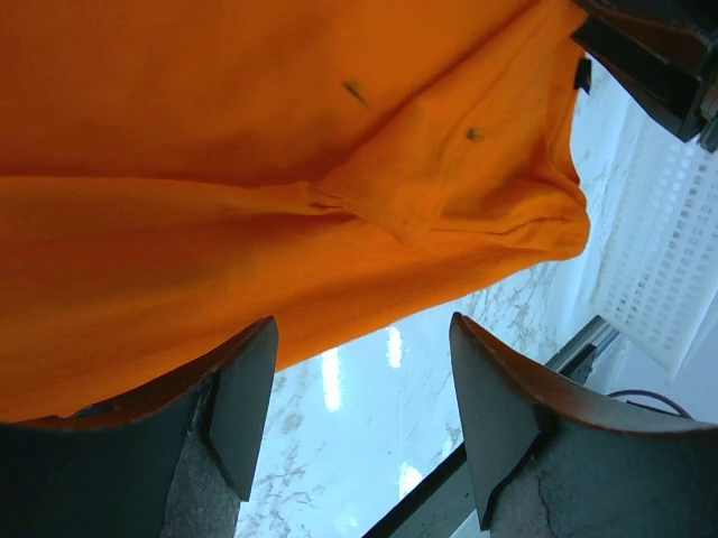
Question: Please identify which of the surface at 389,58 and the surface at 310,441 is nearest the camera.
Answer: the surface at 389,58

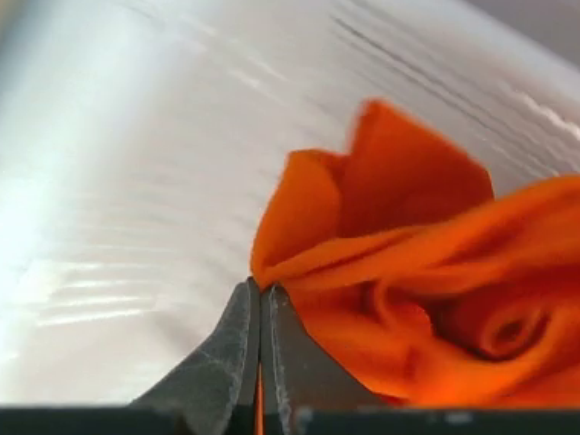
Question: Please identify which of the surface at 438,61 and the surface at 313,121 is nearest the camera.
Answer: the surface at 438,61

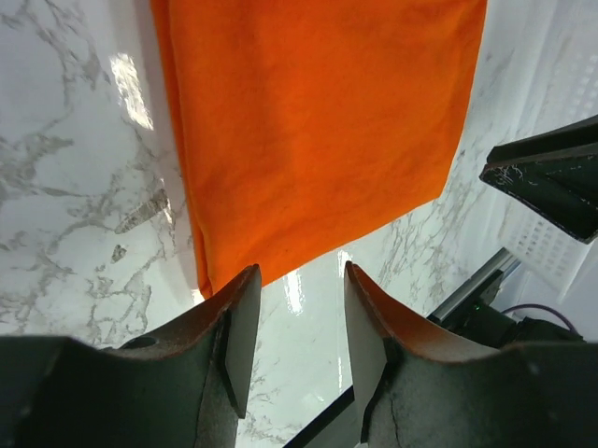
Question: Please identify which of the surface at 187,299 and the surface at 243,329 is nearest the camera.
Answer: the surface at 243,329

